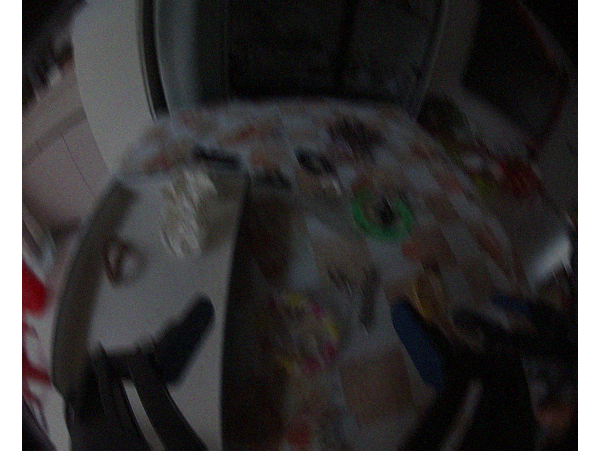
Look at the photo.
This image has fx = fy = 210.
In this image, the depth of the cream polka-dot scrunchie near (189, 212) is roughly 18.1 cm.
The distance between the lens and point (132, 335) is 13.9 cm.
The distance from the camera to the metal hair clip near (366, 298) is 18.8 cm.
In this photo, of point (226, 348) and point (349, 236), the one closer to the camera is point (226, 348).
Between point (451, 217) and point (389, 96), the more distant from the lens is point (389, 96).
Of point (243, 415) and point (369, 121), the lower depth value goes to point (243, 415).
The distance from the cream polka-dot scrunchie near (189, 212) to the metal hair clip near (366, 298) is 18.5 cm.
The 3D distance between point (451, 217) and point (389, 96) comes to 92.8 cm.
